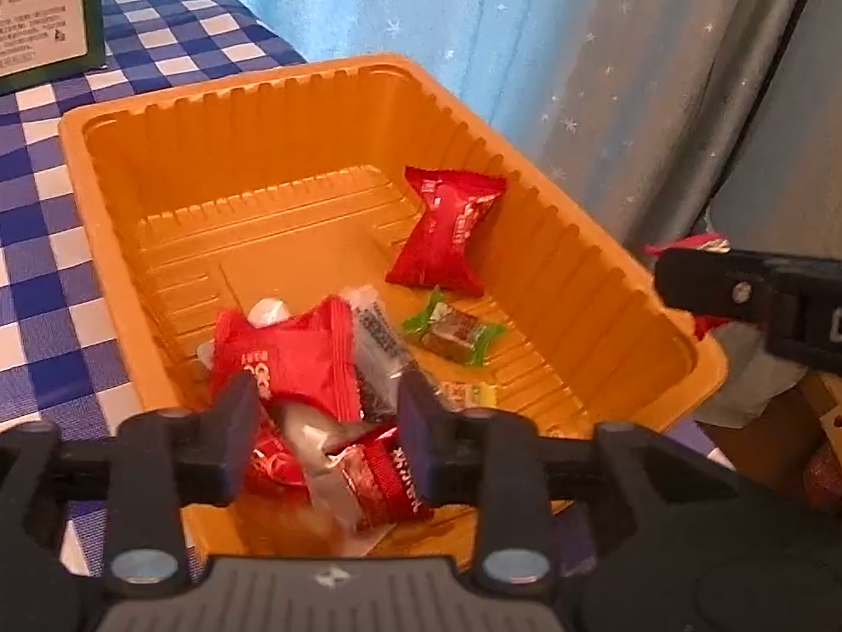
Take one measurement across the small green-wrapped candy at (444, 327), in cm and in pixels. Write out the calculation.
True size ≈ 4.1 cm
Edge pixels: (415, 313), (492, 350)
Size in pixels = √((492 − 415)² + (350 − 313)²) = 85 px
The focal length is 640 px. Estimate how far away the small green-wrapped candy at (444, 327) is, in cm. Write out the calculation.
Distance from the camera = focal length × true size ÷ size in pixels = 640 × 4.1 ÷ 85 = 30.9 cm
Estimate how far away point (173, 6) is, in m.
0.549
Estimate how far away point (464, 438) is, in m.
0.098
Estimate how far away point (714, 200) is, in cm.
105.6
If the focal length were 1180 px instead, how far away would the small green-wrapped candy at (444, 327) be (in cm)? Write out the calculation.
Distance from the camera = focal length × true size ÷ size in pixels = 1180 × 4.1 ÷ 85 = 56.9 cm
